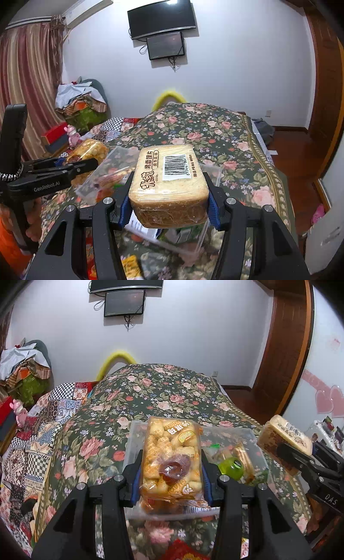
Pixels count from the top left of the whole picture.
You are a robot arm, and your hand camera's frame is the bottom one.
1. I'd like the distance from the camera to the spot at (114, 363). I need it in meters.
The camera is 1.248 m from the spot at (114, 363).
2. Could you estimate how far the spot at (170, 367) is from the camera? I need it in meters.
The depth is 0.707 m.
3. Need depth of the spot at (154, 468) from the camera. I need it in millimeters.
Roughly 87 mm.
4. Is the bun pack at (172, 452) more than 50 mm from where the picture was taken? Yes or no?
yes
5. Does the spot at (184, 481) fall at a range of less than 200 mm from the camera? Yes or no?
yes
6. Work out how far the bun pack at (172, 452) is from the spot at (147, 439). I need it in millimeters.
Straight line: 22 mm.
